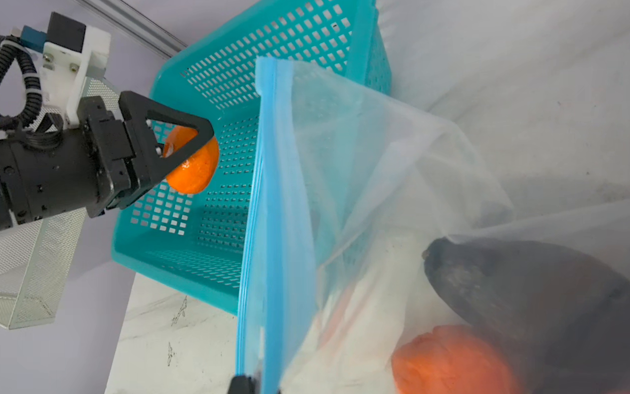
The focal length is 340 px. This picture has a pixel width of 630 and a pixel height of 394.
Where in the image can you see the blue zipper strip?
(256, 221)

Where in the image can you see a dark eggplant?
(529, 283)

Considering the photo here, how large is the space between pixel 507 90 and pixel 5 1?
2.144 feet

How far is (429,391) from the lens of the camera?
0.229 meters

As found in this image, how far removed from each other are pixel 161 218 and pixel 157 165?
25.1cm

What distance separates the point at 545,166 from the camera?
0.811 ft

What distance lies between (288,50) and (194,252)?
26.1 centimetres

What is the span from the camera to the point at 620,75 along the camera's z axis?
0.238 m

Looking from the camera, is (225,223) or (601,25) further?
(225,223)

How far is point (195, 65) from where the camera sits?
0.407 meters

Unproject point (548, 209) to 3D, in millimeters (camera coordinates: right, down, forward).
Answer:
(139, 7, 240)

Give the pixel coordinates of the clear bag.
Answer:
(399, 154)

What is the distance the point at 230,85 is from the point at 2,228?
0.304 meters

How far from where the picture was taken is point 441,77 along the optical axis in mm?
307

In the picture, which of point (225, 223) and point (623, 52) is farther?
point (225, 223)

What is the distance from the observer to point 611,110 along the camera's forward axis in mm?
236

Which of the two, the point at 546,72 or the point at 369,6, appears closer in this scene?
the point at 369,6

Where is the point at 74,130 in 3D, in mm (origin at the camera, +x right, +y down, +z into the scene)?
(-171, -44, 210)

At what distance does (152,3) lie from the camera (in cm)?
53.6

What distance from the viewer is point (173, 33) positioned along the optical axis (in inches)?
23.80
